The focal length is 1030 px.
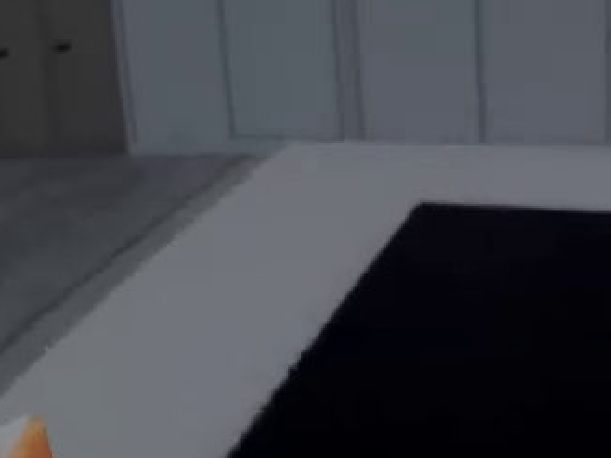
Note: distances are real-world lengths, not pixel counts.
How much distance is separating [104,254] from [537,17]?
1.67m

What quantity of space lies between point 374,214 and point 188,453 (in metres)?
0.41

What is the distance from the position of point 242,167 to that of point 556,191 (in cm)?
291.7

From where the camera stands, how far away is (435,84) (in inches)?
143.73

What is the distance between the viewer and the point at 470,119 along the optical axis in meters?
3.64

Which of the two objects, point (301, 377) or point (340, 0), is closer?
point (301, 377)

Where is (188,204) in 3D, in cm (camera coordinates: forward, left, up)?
(349.7, 40.6, 8.5)

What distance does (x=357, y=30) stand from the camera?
367.7 centimetres

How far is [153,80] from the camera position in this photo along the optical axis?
13.195 ft

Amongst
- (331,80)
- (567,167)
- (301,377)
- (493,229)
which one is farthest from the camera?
(331,80)

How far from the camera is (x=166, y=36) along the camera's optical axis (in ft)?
12.94

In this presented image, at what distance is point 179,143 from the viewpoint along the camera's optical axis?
4.07 m

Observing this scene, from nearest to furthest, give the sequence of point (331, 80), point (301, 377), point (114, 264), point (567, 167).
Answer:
point (301, 377) → point (567, 167) → point (114, 264) → point (331, 80)

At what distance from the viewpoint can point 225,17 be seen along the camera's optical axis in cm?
383.6

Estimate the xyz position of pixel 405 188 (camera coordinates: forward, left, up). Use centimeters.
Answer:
(101.1, -9.9, 4.0)

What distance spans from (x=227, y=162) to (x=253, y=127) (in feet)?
0.56

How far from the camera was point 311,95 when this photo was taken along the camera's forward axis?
3828 millimetres

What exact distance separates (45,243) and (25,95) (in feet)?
3.96

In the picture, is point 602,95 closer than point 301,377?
No

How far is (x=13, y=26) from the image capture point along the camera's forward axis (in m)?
4.15

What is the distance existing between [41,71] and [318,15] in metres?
1.28

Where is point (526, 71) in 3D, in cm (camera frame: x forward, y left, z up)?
(351.1, -76.7, 56.0)
